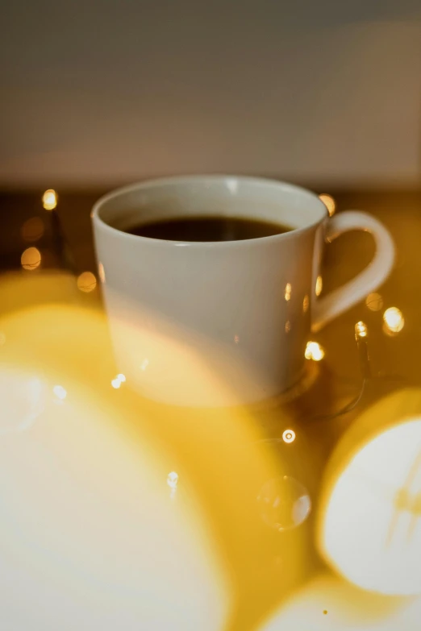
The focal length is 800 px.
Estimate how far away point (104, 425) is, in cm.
28.7
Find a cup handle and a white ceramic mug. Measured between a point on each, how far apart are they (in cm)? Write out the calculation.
Cup handle: pixel (364, 276), depth ~ 30.9 cm
White ceramic mug: pixel (220, 287), depth ~ 27.0 cm
Offset in the image plane ~ 5.6 cm
Depth offset = 30.9 - 27.0 = 3.9 cm
Distance = sqrt(offset in the image plane**2 + depth offset**2) = sqrt(5.6**2 + 3.9**2) = 6.8 cm
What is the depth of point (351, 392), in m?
0.302
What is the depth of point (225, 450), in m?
0.275
